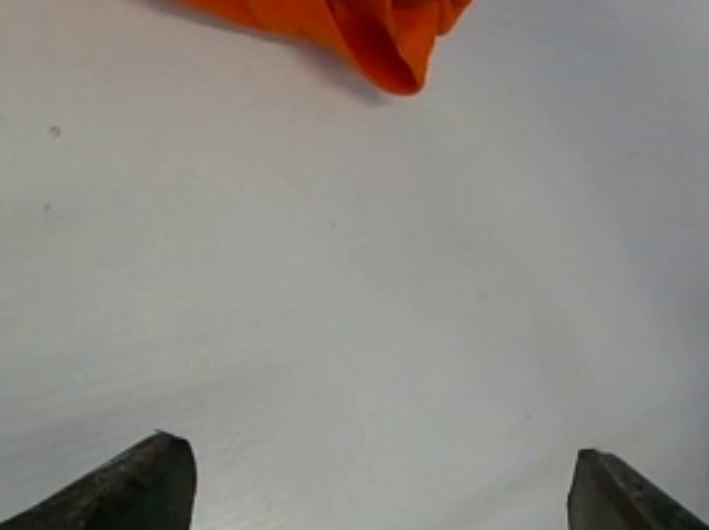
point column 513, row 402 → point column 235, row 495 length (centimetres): 15.4
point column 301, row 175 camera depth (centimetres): 36.5
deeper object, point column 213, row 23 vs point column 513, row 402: point column 513, row 402
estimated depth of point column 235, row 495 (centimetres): 33.7
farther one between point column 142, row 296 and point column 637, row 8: point column 637, row 8
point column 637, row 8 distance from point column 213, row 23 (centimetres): 27.2
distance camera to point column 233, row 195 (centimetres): 34.5
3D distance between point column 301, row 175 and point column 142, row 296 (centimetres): 7.9
